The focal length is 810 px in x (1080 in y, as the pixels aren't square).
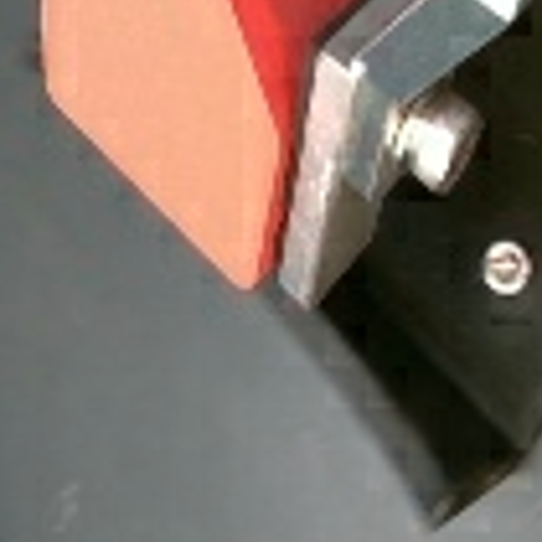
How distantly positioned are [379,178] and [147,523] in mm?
163

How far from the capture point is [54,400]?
27.3 cm

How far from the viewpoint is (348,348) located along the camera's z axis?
16.8 cm

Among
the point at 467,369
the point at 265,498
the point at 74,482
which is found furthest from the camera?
the point at 74,482

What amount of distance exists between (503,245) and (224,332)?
84 millimetres

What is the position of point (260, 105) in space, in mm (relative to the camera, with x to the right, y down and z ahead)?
(-2, -19, 124)

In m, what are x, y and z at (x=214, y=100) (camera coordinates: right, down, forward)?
(-0.009, -0.020, 0.129)

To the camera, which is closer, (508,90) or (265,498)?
(508,90)

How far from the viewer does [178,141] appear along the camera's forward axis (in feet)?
0.454

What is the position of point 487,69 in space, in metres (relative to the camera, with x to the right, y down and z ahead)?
(0.053, -0.037, 0.211)

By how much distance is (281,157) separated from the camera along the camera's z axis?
0.414 ft

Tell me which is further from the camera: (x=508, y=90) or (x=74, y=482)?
(x=74, y=482)

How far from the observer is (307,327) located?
6.83 inches

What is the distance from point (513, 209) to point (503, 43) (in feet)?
0.102

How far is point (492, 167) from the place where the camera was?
0.209 meters

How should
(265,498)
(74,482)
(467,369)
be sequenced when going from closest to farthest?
(467,369) → (265,498) → (74,482)

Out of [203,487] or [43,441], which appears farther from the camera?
[43,441]

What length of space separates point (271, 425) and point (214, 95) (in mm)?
123

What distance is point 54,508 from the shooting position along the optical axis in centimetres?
27.1

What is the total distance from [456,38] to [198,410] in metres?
0.158

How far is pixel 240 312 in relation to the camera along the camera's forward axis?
0.801 ft

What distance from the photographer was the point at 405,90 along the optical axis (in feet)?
0.357

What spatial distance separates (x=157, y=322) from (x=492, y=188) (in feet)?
0.345
